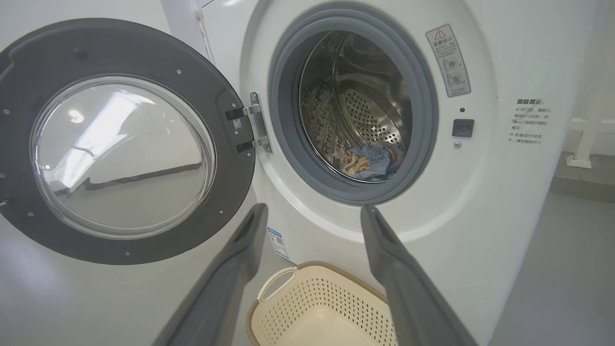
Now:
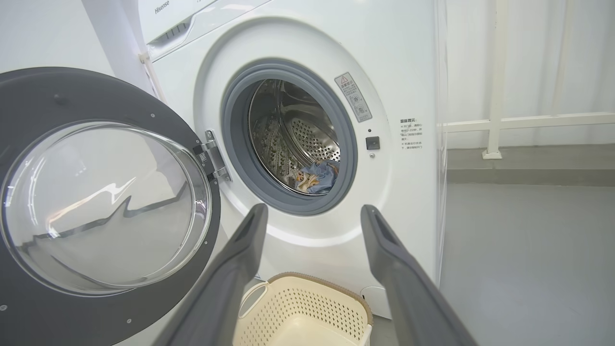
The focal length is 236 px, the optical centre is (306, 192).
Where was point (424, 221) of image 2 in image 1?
[512, 241]
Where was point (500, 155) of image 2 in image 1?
[590, 165]
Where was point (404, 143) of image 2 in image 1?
[514, 134]
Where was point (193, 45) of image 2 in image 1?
out of view
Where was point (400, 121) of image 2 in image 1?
[518, 101]
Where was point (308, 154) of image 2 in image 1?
[359, 132]
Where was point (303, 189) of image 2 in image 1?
[350, 173]
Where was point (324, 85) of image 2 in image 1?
[409, 42]
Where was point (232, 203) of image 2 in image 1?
[270, 178]
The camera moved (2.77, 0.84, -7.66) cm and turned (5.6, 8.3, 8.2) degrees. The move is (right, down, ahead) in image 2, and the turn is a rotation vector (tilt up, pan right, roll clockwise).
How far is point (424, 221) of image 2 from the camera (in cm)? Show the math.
Match in image 1: (512, 241)
Lens distortion: too large to triangulate
Depth ≈ 40.5 cm
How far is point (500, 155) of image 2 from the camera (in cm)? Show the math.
Match in image 1: (590, 165)
Lens distortion: too large to triangulate
Depth ≈ 107.6 cm
